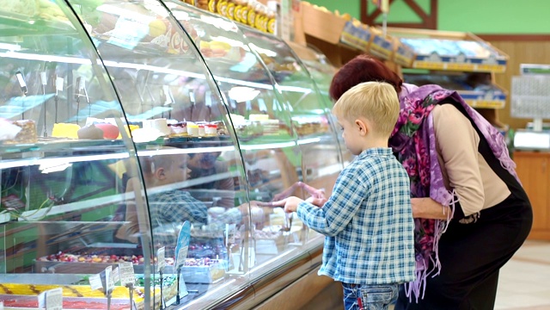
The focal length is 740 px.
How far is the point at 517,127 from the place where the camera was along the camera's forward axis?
33.2 feet

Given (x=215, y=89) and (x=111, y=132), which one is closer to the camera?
(x=111, y=132)

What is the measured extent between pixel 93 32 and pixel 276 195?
3.87ft

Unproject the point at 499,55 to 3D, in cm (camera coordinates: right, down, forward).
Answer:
(256, -113, 844)

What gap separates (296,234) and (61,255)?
1326 millimetres

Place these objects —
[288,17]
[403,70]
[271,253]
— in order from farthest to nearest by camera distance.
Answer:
1. [403,70]
2. [288,17]
3. [271,253]

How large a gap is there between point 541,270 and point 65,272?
530cm

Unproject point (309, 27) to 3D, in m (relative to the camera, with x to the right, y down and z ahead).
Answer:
(0.23, -0.84, 4.89)

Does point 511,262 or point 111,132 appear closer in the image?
point 111,132

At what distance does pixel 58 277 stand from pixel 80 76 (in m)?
0.60

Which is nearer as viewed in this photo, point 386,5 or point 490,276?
point 490,276

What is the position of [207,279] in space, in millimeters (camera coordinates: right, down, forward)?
(-221, 406, 2428)

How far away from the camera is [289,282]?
9.58ft

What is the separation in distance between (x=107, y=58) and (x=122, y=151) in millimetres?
389

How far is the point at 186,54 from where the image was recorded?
2.66 meters

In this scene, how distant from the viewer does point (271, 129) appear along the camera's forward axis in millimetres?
3240

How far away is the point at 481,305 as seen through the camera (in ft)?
8.64

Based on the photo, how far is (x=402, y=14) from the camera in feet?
35.9

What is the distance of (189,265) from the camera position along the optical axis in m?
2.44

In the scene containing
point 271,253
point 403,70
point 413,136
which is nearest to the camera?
point 413,136

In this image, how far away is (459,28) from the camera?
34.8 ft

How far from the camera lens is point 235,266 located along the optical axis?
2.62m

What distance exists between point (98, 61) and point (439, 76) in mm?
7511
